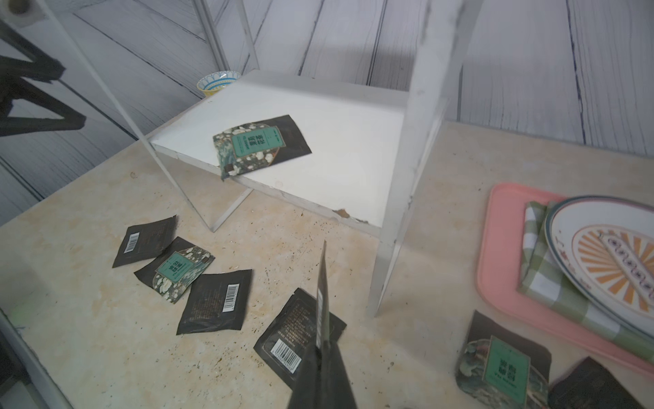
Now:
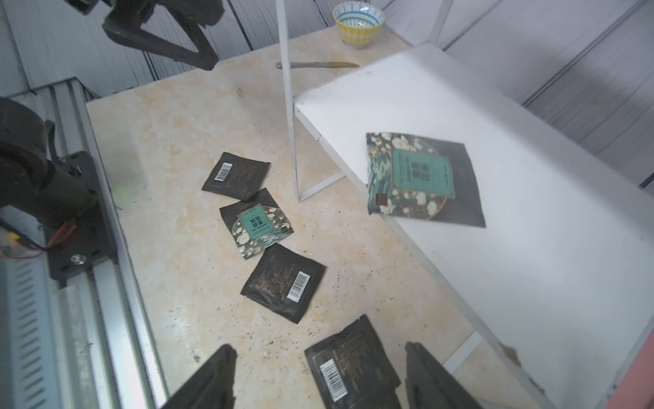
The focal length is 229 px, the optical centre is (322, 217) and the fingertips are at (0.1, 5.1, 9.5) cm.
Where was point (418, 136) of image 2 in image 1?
[253, 122]
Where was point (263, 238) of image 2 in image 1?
[186, 276]
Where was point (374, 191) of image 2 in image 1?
[223, 166]
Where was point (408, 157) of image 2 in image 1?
[245, 136]
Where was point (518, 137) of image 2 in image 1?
[325, 96]
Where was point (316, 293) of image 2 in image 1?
[250, 295]
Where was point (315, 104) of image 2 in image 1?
[169, 135]
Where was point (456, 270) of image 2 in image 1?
[293, 184]
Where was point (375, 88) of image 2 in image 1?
[216, 108]
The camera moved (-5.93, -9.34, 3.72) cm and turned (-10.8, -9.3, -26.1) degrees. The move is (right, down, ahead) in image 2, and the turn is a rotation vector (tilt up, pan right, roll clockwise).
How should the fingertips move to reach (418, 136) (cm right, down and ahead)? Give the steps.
Same point in image 1: (253, 122)
Lens distortion: small
With the camera's turn undone = (253, 122) rotated by (10.8, 9.3, 26.1) degrees = (348, 55)
Shift in y = 55 − 136 = -81 px
Pixels from centre = 55 − 217 = -162 px
Depth = (focal length × move down − pixels from centre × move ahead) / shift = (229 × (-9.34) − (-162) × 3.72) / (-81) = (-2138.86 − (-602.64)) / (-81) = -1536.22 / (-81) = 19.0 cm
Right of the camera ≈ 8.0 cm
Down from the camera ≈ -6.2 cm
Offset = (right, down, depth) − fingertips = (8.0, -6.2, 19.0) − (0.1, 5.1, 9.5) = (7.9, -11.3, 9.5) cm
Between the fingers? no
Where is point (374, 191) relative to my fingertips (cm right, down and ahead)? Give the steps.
Same point in image 1: (223, 166)
Lens distortion: small
With the camera's turn undone = (223, 166) rotated by (10.8, 9.3, 26.1) degrees = (300, 91)
Shift in y = 91 − 191 = -100 px
Pixels from centre = 91 − 217 = -126 px
Depth = (focal length × move down − pixels from centre × move ahead) / shift = (229 × (-9.34) − (-126) × 3.72) / (-100) = (-2138.86 − (-468.72)) / (-100) = -1670.14 / (-100) = 16.7 cm
Right of the camera ≈ 3.8 cm
Down from the camera ≈ -1.7 cm
Offset = (right, down, depth) − fingertips = (3.8, -1.7, 16.7) − (0.1, 5.1, 9.5) = (3.7, -6.8, 7.2) cm
Between the fingers? no
